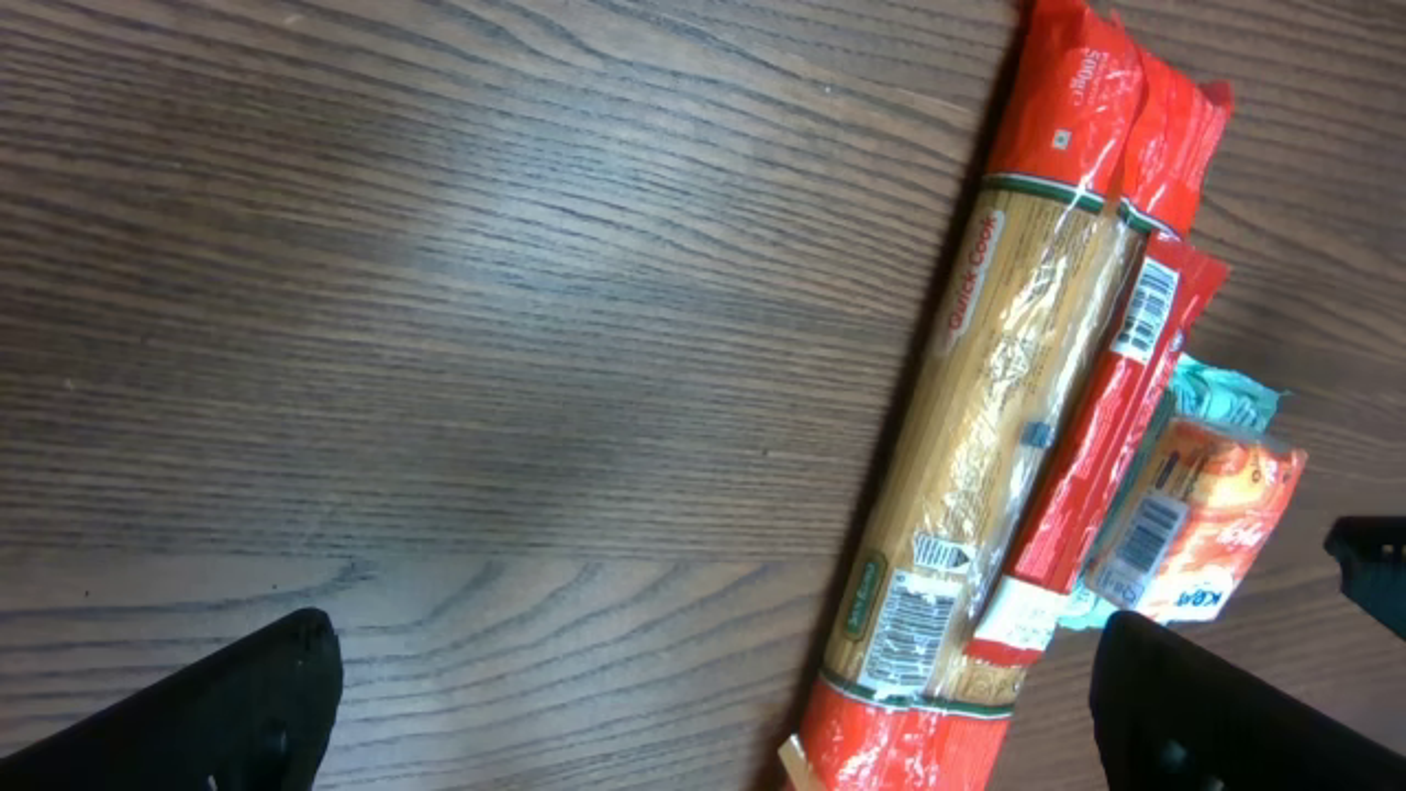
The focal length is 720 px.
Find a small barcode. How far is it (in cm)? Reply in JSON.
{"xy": [1154, 288], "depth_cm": 23.5}
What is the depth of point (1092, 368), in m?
0.239
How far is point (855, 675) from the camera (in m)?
0.252
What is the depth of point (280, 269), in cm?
17.9
